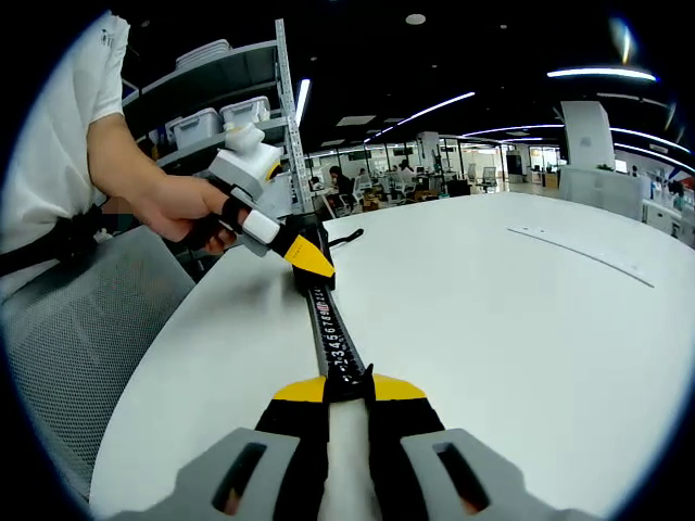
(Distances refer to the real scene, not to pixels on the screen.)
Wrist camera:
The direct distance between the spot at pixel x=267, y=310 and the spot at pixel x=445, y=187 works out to 4983 mm.
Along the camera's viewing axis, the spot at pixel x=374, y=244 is 381 mm out.
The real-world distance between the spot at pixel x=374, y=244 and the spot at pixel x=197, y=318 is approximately 291 mm.
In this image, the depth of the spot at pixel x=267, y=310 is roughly 232 mm.
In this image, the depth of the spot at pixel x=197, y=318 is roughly 237 mm.
